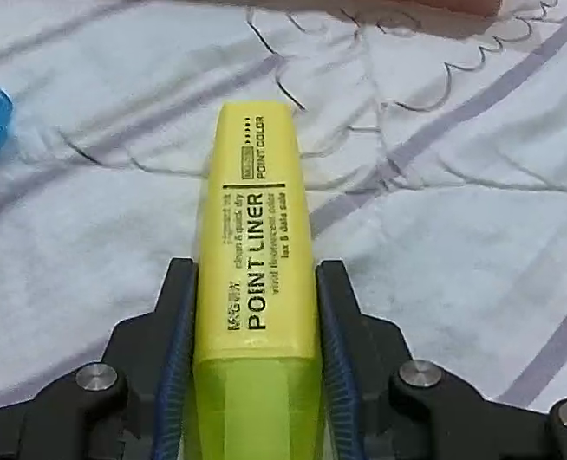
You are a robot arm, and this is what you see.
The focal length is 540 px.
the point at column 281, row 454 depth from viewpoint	9.3 centimeters
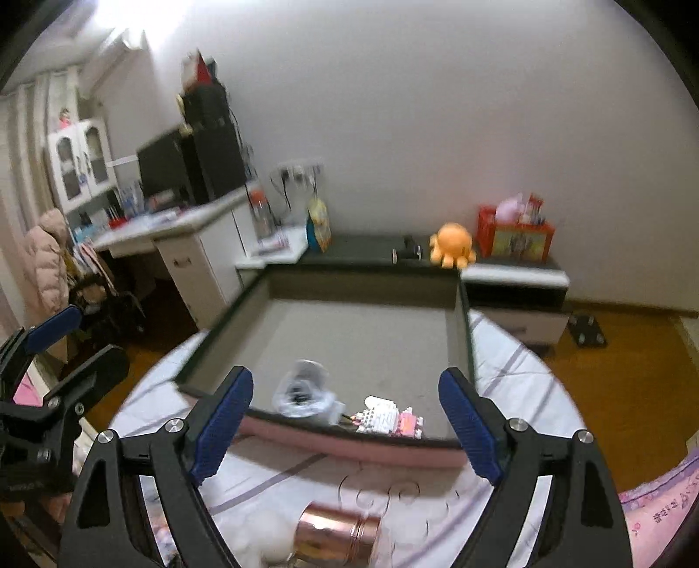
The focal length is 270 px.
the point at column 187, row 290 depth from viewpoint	113.1 centimeters
